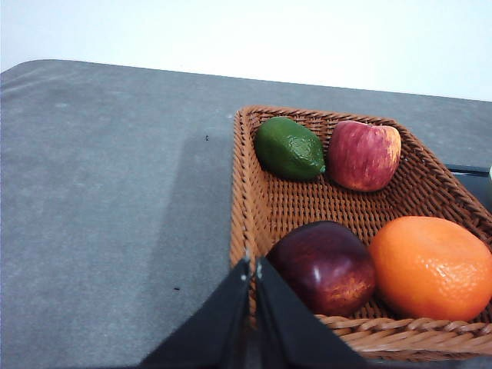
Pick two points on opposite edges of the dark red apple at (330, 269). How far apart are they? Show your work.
True span ≈ 5.8 cm
Edge pixels: (296, 228), (361, 306)
Apparent span = √((361 − 296)² + (306 − 228)²) = 102 px
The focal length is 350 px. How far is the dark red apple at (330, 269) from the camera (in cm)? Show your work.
Depth = focal length × true span ÷ apparent span = 350 × 5.8 ÷ 102 = 19.9 cm
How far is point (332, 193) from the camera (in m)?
0.366
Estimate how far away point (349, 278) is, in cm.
19.9
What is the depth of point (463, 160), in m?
0.493
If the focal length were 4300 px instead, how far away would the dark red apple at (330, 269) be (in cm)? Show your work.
Depth = focal length × true span ÷ apparent span = 4300 × 5.8 ÷ 102 = 244.5 cm
